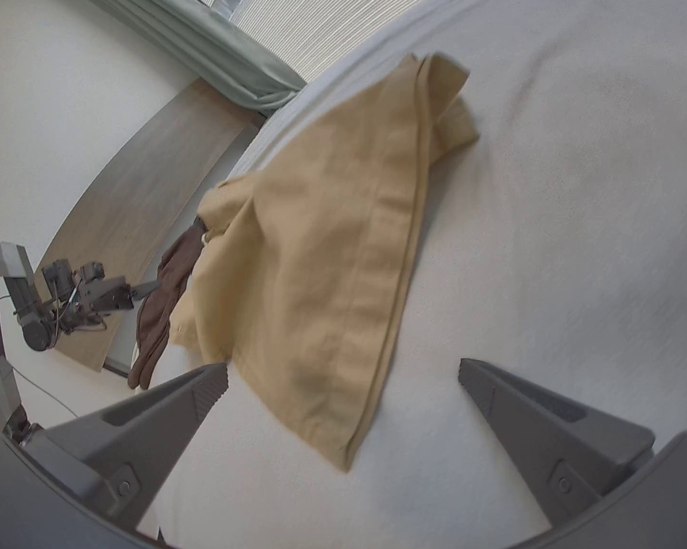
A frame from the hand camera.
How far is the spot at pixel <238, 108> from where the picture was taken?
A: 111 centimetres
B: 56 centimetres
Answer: A
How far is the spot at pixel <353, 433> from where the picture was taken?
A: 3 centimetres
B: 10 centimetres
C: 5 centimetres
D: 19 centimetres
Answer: B
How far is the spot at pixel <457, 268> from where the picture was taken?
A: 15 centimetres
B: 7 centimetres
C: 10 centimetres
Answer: C
